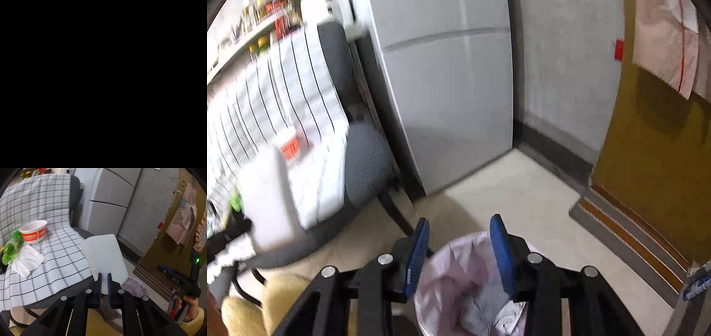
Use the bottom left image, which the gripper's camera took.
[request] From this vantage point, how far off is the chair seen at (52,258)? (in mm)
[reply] ~212mm
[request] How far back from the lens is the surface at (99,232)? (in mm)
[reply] ~682mm
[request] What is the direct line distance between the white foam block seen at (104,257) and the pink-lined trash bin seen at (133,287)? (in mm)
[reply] ~474mm
